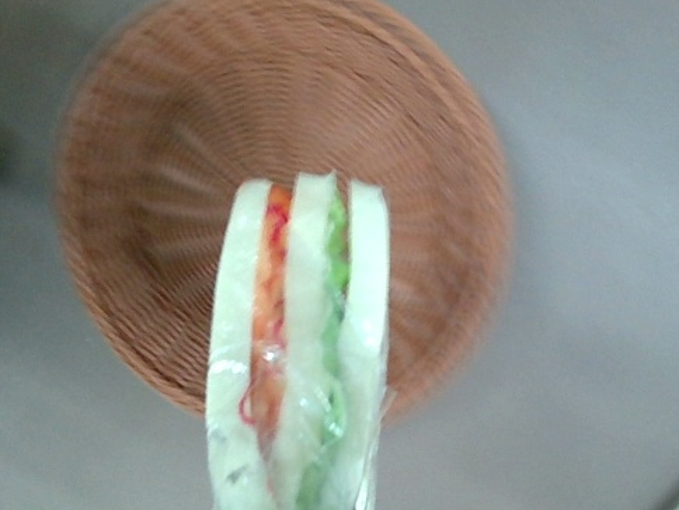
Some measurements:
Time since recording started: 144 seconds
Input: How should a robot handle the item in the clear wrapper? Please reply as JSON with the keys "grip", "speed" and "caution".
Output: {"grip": "light and even across the outer sides", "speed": "slow", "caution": "avoid squashing the soft layers or tearing the wrapper"}
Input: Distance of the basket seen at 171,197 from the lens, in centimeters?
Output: 39.7
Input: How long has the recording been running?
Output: 144 seconds
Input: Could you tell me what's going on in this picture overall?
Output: A layered sandwich in clear wrapping is seen close to the camera, above a round brown woven basket. The basket sits on a plain grey surface, and the picture is a little blurry.
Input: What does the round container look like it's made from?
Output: It looks like it is woven from brown wicker or a similar wicker-like material.
